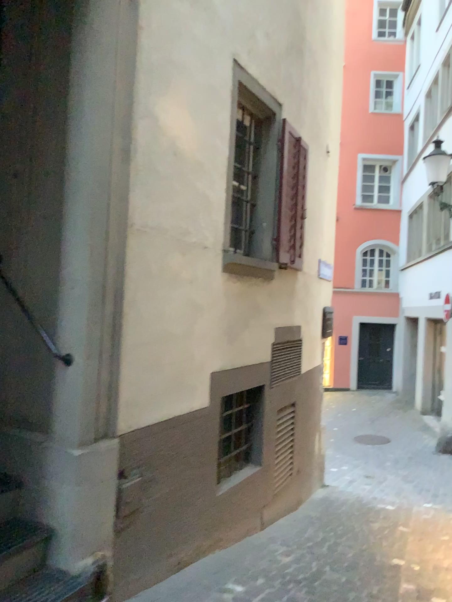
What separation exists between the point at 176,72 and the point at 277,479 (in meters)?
3.60

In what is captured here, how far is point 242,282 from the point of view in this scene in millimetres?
3881

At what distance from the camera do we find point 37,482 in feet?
7.86

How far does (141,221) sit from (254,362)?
180cm

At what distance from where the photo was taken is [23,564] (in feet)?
7.45

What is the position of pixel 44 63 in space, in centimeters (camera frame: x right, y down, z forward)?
(-94, -121, 262)

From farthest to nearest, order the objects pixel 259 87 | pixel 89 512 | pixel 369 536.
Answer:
pixel 369 536 → pixel 259 87 → pixel 89 512

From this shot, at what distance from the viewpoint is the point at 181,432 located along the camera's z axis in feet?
10.3

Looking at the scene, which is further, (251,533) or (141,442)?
(251,533)

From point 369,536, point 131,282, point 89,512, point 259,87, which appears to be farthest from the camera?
point 369,536

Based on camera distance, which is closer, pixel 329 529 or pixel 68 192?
pixel 68 192

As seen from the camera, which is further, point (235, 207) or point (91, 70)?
point (235, 207)

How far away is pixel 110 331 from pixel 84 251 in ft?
1.44

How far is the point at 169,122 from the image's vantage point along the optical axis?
9.55 feet

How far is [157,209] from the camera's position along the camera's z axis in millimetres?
2854

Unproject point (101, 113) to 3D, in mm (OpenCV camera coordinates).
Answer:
(-602, -883, 2436)

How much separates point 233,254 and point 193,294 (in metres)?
0.64

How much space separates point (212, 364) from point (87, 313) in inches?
51.2

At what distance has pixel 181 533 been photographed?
10.5ft

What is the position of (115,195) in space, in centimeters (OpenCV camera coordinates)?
(-55, -50, 252)

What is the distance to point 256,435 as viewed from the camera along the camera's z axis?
421cm

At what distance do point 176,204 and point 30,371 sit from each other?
125cm

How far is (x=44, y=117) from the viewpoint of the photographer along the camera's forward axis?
2.61 meters
